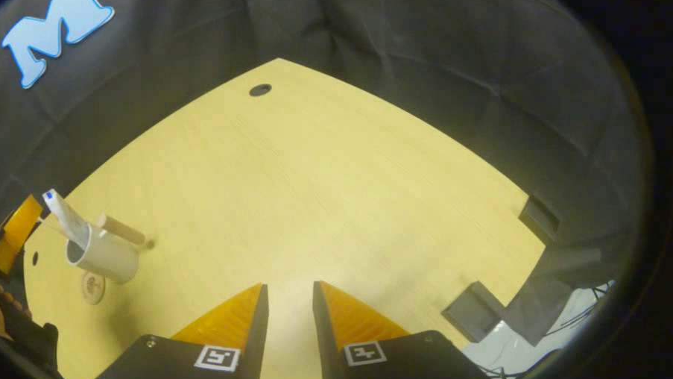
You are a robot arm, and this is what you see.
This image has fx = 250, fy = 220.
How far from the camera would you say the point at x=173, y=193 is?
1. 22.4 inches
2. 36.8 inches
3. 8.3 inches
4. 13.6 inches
4
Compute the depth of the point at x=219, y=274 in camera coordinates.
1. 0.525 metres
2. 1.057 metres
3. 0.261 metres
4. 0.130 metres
3
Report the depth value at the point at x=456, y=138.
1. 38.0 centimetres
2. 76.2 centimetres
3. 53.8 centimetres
3
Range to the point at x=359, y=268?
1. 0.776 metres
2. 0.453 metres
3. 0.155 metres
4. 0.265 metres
4
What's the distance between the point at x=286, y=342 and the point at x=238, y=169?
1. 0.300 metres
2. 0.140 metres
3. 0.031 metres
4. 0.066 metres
1
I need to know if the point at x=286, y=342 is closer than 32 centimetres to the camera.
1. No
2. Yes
2
